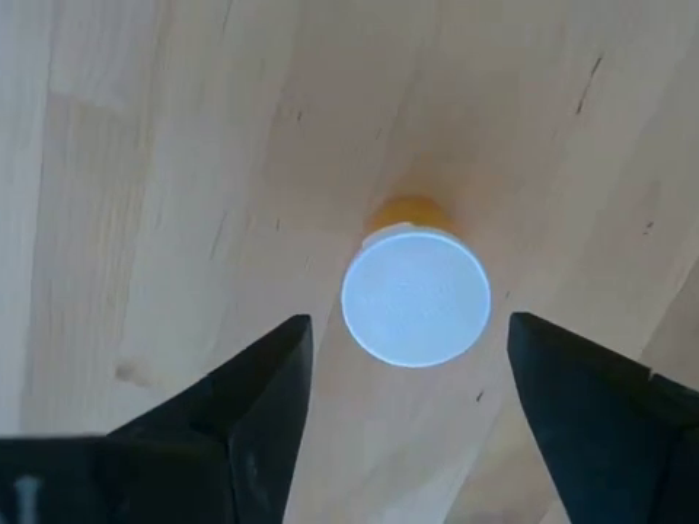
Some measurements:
<question>Measure how far the orange medicine bottle is from the gripper's fingertips. Answer in m. Number only.</question>
<answer>0.03</answer>
